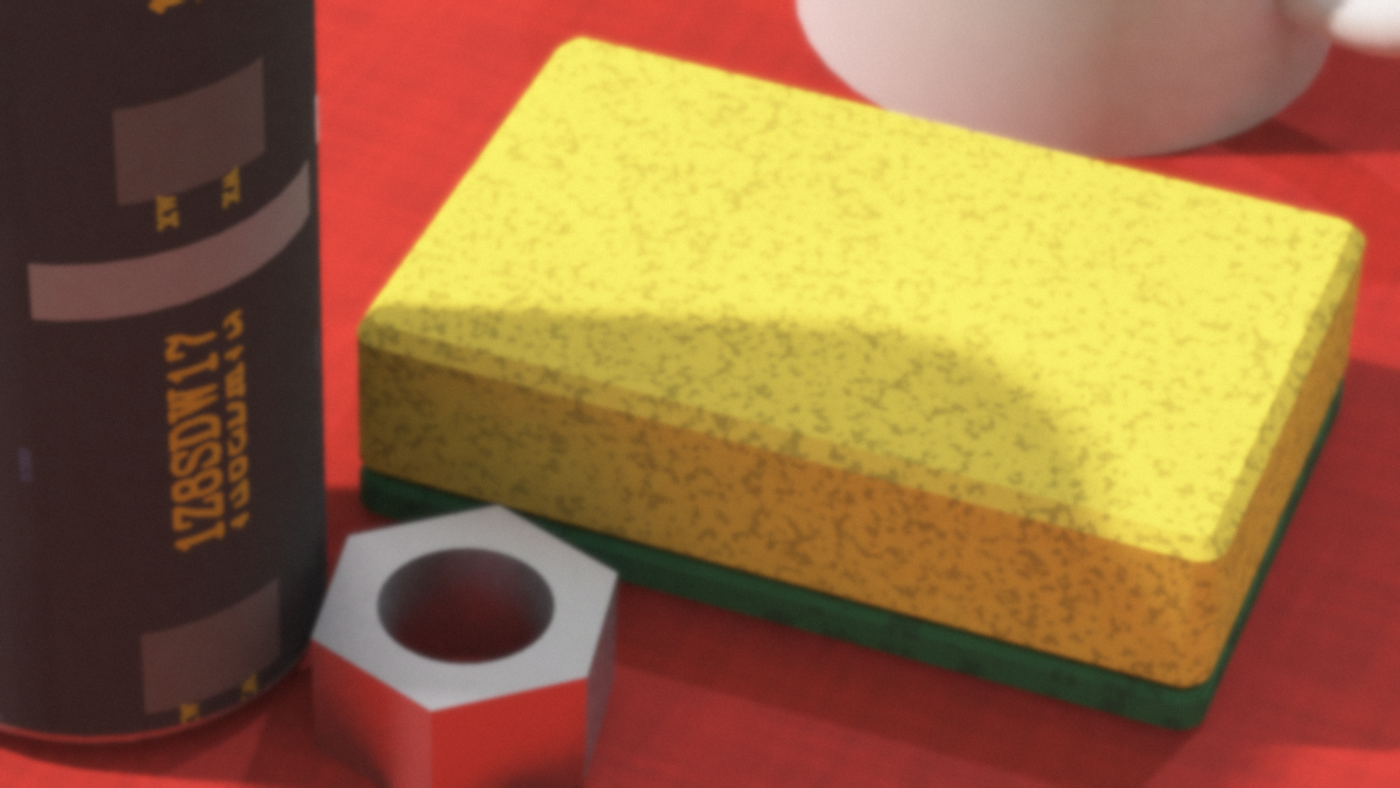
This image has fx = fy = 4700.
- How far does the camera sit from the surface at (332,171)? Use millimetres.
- about 638 mm
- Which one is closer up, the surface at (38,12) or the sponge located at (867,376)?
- the surface at (38,12)
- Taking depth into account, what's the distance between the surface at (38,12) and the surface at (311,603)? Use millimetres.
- about 99 mm
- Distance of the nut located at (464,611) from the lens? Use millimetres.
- about 557 mm
